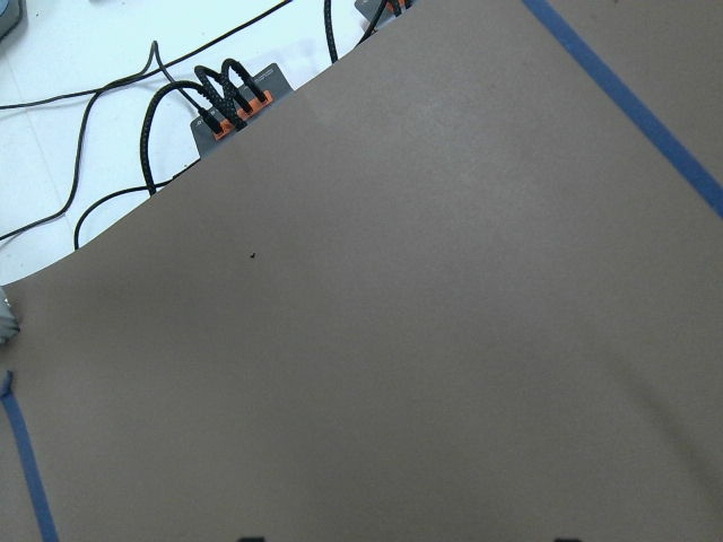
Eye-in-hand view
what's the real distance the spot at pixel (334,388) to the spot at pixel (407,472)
2.2 inches.
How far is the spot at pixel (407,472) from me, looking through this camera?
10.2 inches.
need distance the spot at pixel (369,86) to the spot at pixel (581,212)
5.9 inches.
